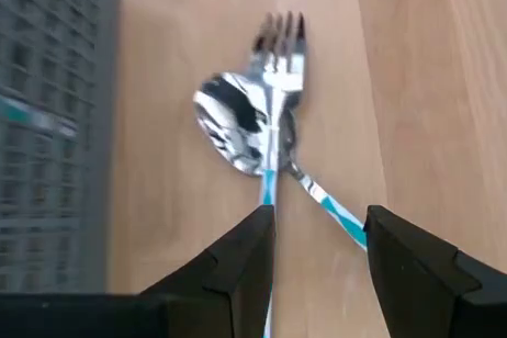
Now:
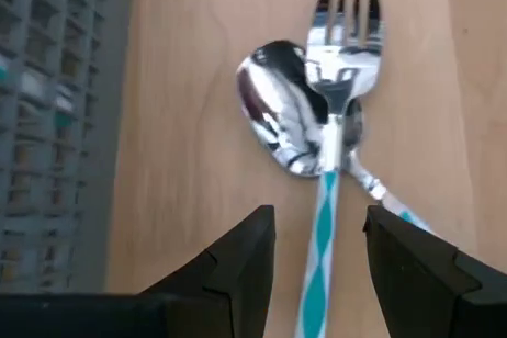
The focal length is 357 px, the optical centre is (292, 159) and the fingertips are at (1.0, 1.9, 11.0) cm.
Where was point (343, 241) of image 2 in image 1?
[285, 228]
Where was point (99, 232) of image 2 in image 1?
[101, 228]
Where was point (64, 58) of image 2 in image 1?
[68, 99]
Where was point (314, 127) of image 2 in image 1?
[252, 136]
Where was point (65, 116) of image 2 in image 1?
[70, 142]
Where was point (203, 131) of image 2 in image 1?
[176, 144]
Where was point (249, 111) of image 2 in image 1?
[206, 126]
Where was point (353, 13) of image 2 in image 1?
[283, 44]
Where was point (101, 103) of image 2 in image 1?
[97, 129]
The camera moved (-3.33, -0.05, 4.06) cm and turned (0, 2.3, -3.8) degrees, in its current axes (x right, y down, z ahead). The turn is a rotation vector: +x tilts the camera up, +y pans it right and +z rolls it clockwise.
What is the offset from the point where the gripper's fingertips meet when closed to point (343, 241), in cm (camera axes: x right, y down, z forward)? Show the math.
In image 1: (285, 228)
Lens distortion: small
Corrected for the turn = (285, 228) rotated by (0, -2.3, 3.8) degrees = (266, 227)
Shift in x = 266 - 343 = -77 px
Pixels from centre = 266 - 292 = -26 px
Depth = (focal length × move right - pixels from centre × move ahead) / shift = (357 × (-3.33) - (-26) × 4.06) / (-77) = (-1188.81 - (-105.56)) / (-77) = -1083.25 / (-77) = 14.1 cm
Right of the camera = (x - centre x) × depth / focal length = (343 - 292) × 14.1 / 357 = 2.0 cm
Down from the camera = (y - centre y) × depth / focal length = (241 - 159) × 14.1 / 357 = 3.2 cm
From the fingertips = (right, down, depth) - fingertips = (2.0, 3.2, 14.1) - (1.0, 1.9, 11.0) = (1.0, 1.3, 3.1) cm
Is that point where the fingertips would close? no
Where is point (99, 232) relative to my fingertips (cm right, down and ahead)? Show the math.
In image 1: (101, 228)
Lens distortion: small
Corrected for the turn = (101, 228) rotated by (0, -2.3, 3.8) degrees = (78, 216)
Shift in x = 78 - 99 = -21 px
Pixels from centre = 78 - 292 = -214 px
Depth = (focal length × move right - pixels from centre × move ahead) / shift = (357 × (-3.33) - (-214) × 4.06) / (-21) = (-1188.81 - (-868.84)) / (-21) = -319.97 / (-21) = 15.2 cm
Right of the camera = (x - centre x) × depth / focal length = (99 - 292) × 15.2 / 357 = -8.2 cm
Down from the camera = (y - centre y) × depth / focal length = (232 - 159) × 15.2 / 357 = 3.1 cm
From the fingertips = (right, down, depth) - fingertips = (-8.2, 3.1, 15.2) - (1.0, 1.9, 11.0) = (-9.2, 1.2, 4.2) cm
Is that point where the fingertips would close? no
